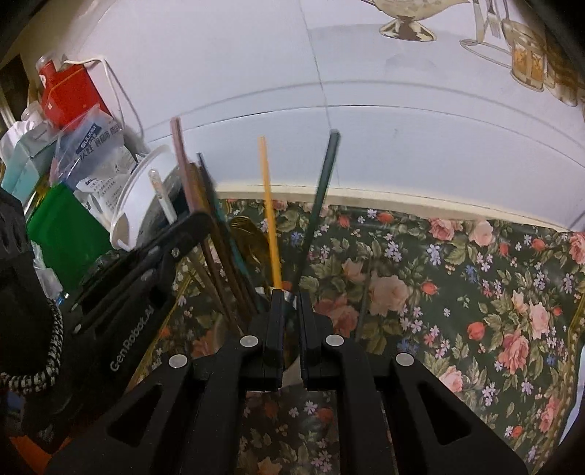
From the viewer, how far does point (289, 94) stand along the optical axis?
22.3 centimetres

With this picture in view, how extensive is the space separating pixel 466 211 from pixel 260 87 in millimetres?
318

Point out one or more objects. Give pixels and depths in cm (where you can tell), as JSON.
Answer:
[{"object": "dark floral tablecloth", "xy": [457, 292], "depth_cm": 22.0}, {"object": "thin yellow chopstick", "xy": [270, 219]}]

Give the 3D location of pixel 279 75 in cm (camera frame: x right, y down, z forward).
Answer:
(-0.7, -18.7, 20.4)

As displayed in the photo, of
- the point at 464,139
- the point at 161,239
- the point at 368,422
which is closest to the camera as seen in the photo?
the point at 368,422

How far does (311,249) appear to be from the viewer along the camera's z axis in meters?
0.318

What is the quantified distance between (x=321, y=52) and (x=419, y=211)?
240mm

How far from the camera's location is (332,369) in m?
0.067

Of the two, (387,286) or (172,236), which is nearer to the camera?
(172,236)

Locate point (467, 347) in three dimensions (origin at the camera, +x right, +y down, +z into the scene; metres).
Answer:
(0.212, 0.123, 0.178)

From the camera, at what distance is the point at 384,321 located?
233 mm

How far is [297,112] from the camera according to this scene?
9.49 inches

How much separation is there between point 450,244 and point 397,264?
0.288 ft

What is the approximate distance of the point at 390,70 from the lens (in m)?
0.158

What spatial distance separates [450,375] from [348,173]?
0.954ft

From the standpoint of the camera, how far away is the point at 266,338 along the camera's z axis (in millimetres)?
80

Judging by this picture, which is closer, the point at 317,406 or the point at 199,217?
the point at 199,217

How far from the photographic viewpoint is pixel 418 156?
0.226 meters
